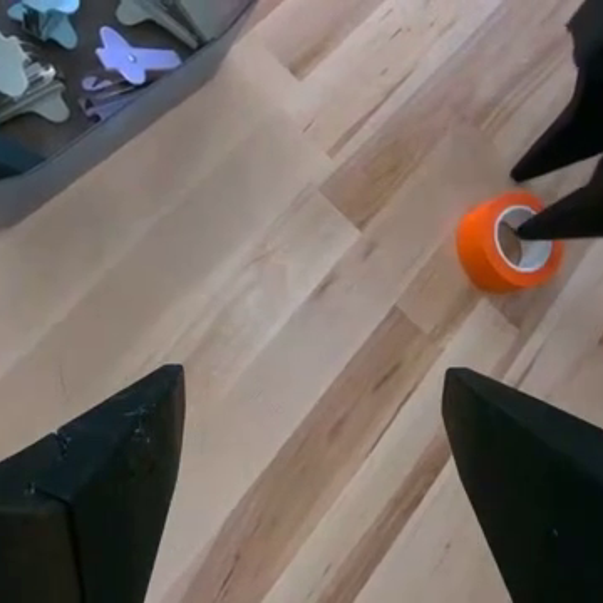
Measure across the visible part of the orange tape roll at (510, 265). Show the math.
Physical size ≈ 5.8 cm
Edges: (487, 204), (527, 287)
Size in pixels = √((527 - 487)² + (287 - 204)²) = 92 px
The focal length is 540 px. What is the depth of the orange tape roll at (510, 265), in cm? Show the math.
Depth = focal length × physical size / size in pixels = 540 × 5.8 / 92 = 34.0 cm
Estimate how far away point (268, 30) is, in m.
0.336
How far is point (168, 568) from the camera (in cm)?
27.9
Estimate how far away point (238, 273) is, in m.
0.310
